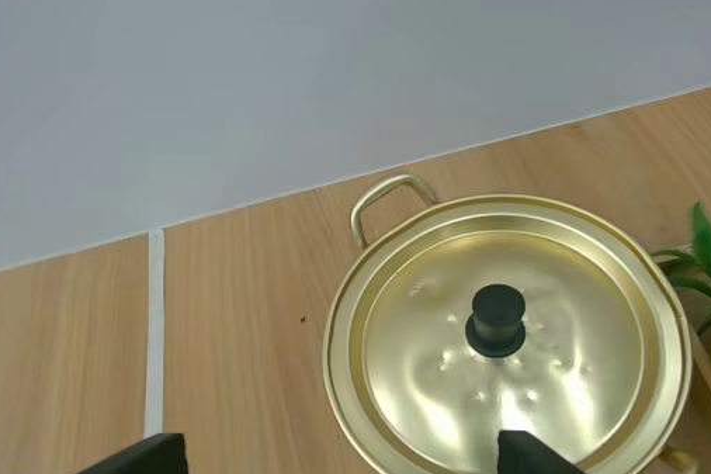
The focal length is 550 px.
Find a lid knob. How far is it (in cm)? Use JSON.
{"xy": [495, 328], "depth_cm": 23.7}
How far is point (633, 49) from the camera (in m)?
0.383
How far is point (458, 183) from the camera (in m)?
0.414
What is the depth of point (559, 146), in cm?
41.7
